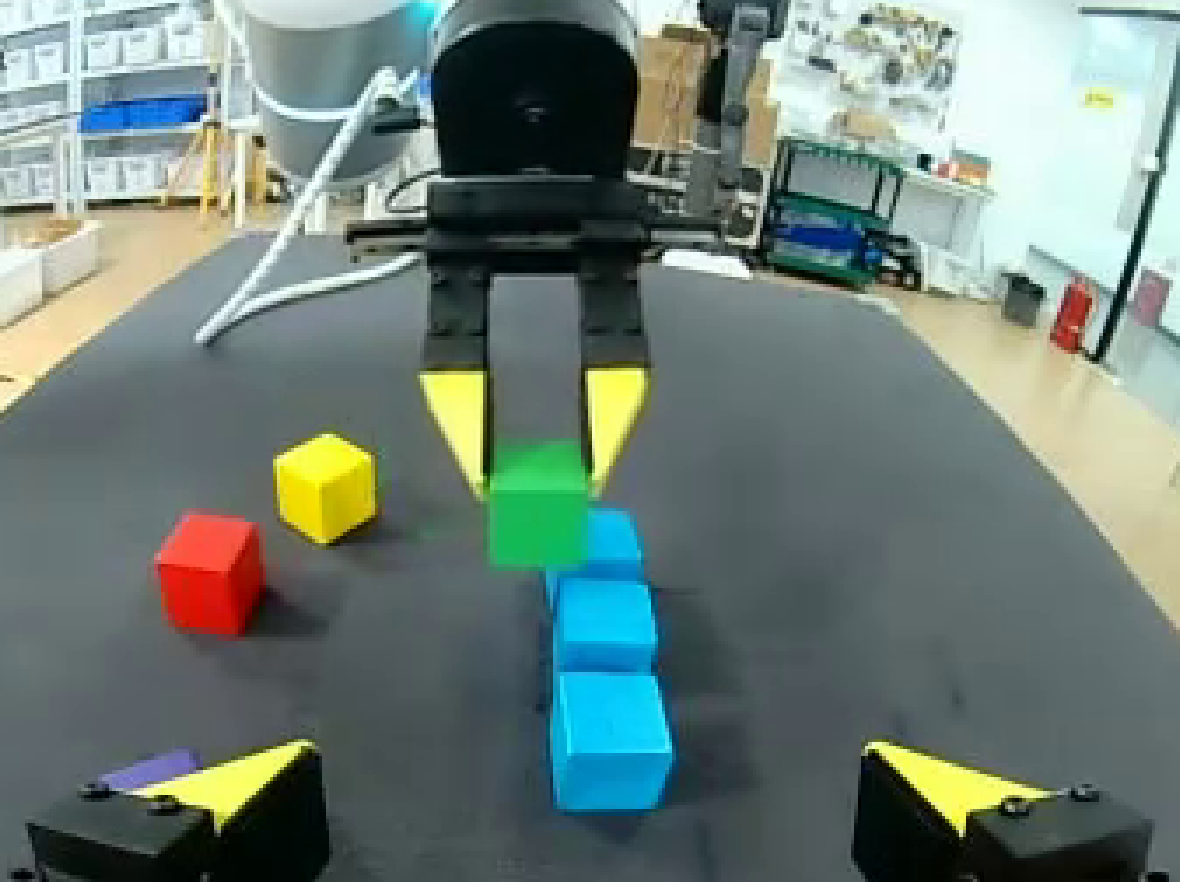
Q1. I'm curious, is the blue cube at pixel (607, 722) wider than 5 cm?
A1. Nope

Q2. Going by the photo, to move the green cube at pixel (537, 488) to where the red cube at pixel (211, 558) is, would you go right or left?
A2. left

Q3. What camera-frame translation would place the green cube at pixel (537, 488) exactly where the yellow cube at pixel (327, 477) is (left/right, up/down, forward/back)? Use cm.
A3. 9.0 to the left; 0.5 up; 5.8 forward

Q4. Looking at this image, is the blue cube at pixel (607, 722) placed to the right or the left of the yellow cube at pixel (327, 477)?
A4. right

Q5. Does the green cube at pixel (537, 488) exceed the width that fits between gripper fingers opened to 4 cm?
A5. Nope

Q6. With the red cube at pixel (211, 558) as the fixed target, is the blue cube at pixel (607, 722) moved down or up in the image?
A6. up

